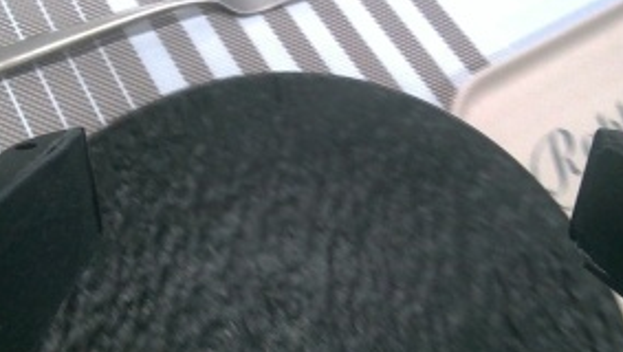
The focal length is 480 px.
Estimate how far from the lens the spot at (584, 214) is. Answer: 8.8 centimeters
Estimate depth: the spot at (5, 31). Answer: 19.3 centimeters
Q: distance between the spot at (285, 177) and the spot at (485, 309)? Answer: 8.0 centimeters
